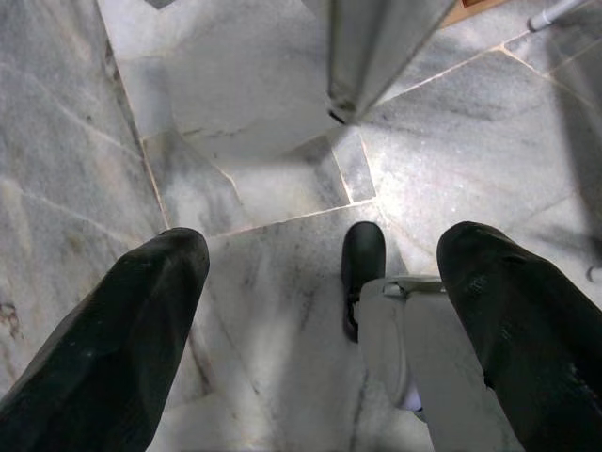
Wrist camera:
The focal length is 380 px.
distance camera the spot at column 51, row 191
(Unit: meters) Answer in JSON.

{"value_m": 0.644}

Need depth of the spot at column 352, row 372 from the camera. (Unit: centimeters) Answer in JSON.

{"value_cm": 61.2}

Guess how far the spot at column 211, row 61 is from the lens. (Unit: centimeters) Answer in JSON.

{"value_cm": 63.4}

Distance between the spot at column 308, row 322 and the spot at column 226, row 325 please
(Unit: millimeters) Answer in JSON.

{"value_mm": 136}

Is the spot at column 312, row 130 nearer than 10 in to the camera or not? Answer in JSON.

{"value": false}

